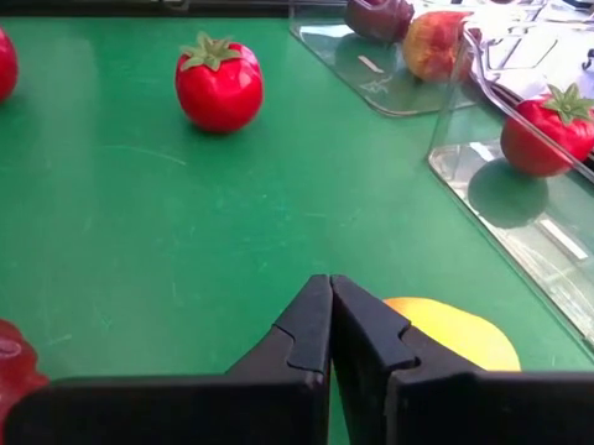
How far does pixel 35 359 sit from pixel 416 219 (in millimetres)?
238

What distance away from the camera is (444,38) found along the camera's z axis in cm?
39.8

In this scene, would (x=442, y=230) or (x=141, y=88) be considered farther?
(x=141, y=88)

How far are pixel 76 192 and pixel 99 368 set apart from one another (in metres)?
0.13

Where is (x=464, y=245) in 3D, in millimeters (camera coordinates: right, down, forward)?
(116, 16, 278)

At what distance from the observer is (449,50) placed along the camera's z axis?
0.40m

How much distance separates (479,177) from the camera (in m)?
0.34

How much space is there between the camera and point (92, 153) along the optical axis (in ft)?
0.95

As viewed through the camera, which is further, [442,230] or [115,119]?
[115,119]

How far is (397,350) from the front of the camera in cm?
6.5

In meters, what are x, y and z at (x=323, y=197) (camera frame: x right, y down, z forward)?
(0.019, -0.018, 0.292)

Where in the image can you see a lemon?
(451, 336)

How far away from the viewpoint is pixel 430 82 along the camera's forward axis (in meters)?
0.43

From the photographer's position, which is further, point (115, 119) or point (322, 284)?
point (115, 119)

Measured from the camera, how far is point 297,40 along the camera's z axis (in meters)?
0.50

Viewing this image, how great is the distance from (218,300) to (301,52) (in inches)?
14.16

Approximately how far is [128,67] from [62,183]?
179mm

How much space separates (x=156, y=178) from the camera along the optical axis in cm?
28.0
